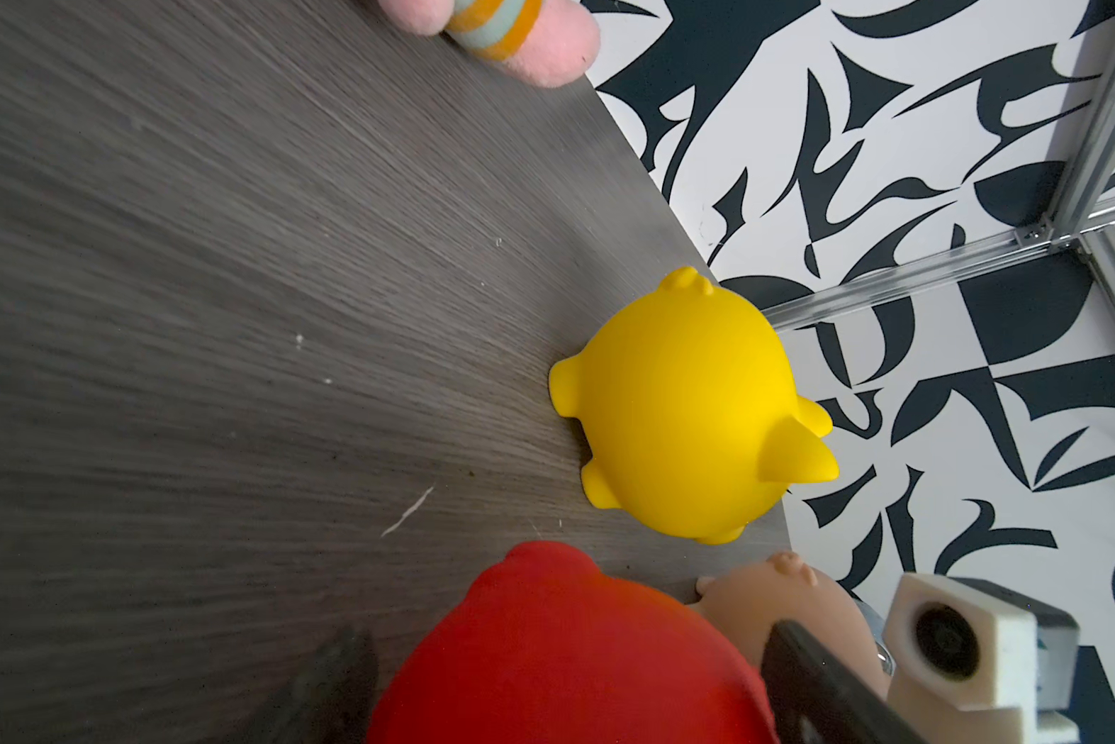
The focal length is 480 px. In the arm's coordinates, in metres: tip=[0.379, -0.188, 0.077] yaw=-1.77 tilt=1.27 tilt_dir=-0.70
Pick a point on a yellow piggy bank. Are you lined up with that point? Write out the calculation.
Yellow piggy bank: at (706, 435)
Spot straight below the gripper: (561, 651)
Error right in the picture ≈ 0.089 m
Error up in the picture ≈ 0.074 m
Picture right, in the arm's axes = (cos(yaw), sin(yaw)) = (cos(-1.77), sin(-1.77)) = (-0.198, -0.980)
Picture up, in the arm's axes = (-sin(yaw), cos(yaw)) = (0.980, -0.198)
Move = error right × picture right + error up × picture up = 0.089 × (-0.198, -0.980) + 0.074 × (0.980, -0.198) = (0.055, -0.102) m
Goal = tip + move = (0.379, -0.188) + (0.055, -0.102) = (0.434, -0.290) m
Length of the move = √(0.055² + (-0.102)²) = 0.116 m
Lined up (within 0.02 m)? 0.116 ≥ 0.02, so no
